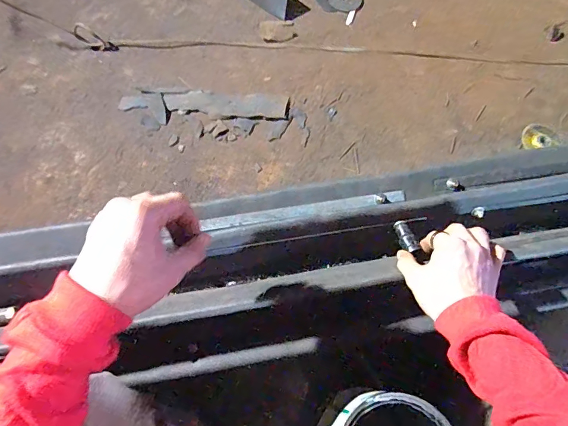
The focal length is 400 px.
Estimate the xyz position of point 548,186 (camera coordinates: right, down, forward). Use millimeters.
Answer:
(331, -33, 497)

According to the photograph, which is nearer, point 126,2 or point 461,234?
point 461,234

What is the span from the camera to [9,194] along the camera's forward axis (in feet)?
2.733

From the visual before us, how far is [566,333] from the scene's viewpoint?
0.736 m

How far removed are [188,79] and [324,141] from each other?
1.160 ft

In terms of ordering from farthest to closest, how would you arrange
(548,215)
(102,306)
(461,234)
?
1. (548,215)
2. (461,234)
3. (102,306)

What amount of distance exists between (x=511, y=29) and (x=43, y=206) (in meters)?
1.211

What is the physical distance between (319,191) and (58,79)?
30.27 inches

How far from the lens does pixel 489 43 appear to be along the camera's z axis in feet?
3.391

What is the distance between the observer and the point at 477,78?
96.7cm

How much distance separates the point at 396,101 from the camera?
3.096 feet

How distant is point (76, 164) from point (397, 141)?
2.297 feet

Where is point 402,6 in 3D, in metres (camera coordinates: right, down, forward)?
(0.307, -0.534, 1.037)

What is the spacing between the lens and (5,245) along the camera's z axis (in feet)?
1.642

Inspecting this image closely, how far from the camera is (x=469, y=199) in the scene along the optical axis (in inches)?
19.19

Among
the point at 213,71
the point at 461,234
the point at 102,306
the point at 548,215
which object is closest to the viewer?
the point at 102,306

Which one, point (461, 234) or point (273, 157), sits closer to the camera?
point (461, 234)

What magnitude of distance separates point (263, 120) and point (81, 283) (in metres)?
0.682

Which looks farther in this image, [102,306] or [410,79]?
[410,79]

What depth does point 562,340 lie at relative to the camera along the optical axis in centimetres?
73.3

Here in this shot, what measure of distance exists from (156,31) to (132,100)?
0.737ft

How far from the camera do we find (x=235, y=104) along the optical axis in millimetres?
915

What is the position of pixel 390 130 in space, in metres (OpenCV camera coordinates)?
(0.245, -0.189, 0.916)
